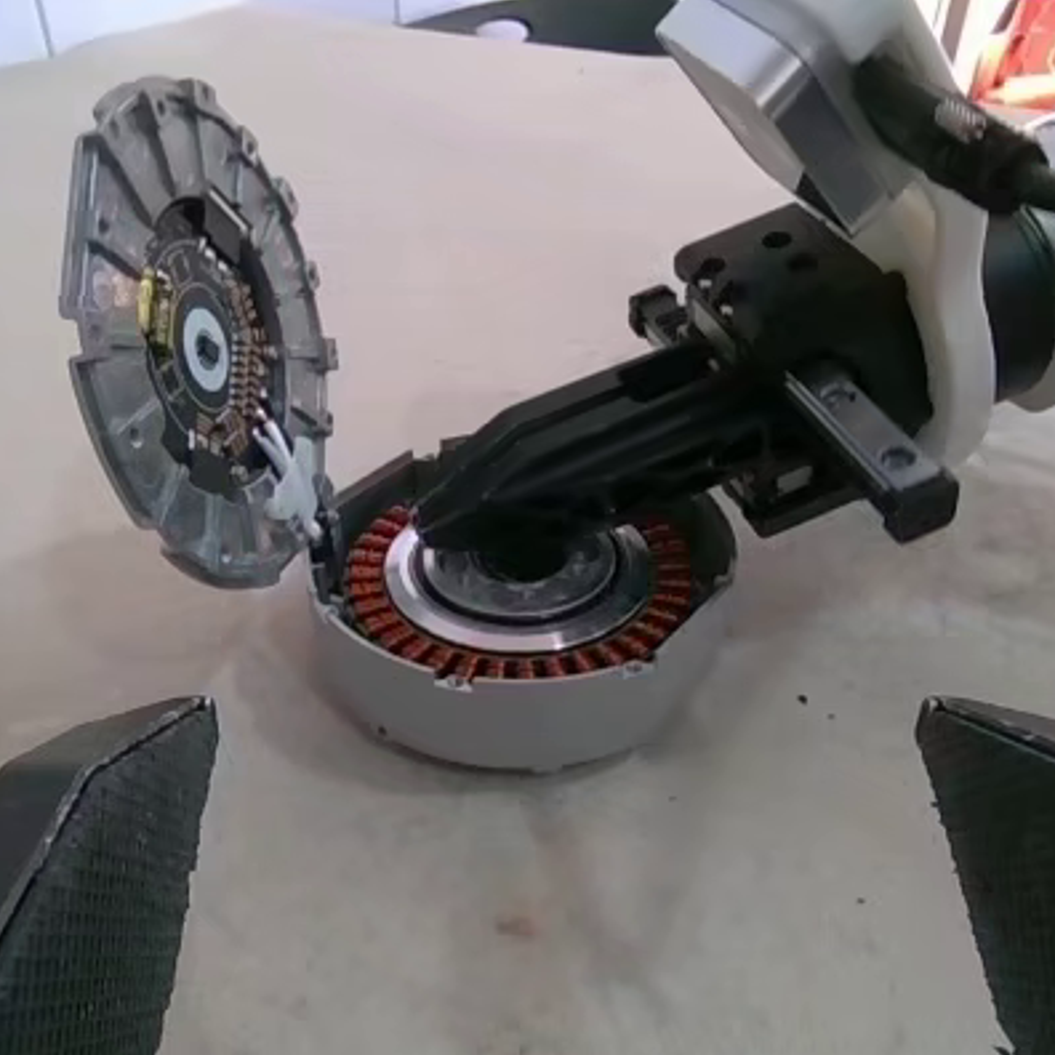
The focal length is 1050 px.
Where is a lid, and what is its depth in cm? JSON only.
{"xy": [201, 368], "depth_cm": 17.9}
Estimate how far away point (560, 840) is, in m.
0.190
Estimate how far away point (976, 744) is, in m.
0.091
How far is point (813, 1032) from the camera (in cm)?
16.0
